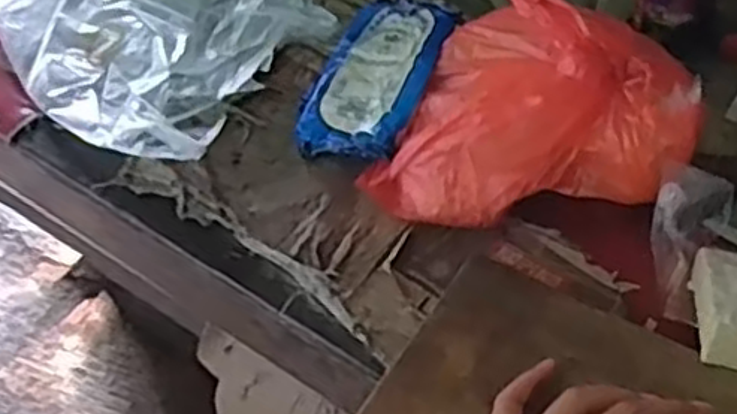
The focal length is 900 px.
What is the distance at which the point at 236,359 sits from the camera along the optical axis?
105.3 cm

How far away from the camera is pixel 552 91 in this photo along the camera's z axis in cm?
55.3

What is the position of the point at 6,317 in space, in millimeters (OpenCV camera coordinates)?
(-508, 161, 1422)

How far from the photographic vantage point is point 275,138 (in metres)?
0.668

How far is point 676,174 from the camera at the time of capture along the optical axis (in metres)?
0.547

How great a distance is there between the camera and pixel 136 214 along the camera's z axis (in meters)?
0.638

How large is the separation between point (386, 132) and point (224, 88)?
145 millimetres

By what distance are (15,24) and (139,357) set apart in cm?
71.5

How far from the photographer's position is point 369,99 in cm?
63.8

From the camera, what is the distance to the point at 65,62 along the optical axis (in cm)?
72.4

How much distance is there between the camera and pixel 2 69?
737 millimetres

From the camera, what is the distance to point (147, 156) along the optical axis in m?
0.656

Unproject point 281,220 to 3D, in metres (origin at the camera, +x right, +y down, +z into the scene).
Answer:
(-0.054, 0.009, 0.619)

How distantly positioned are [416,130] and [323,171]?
0.252 ft

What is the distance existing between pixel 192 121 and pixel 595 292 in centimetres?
31.1

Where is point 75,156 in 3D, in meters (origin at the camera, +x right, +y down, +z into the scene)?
(-0.195, -0.034, 0.669)

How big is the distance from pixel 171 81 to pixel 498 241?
26.6 cm
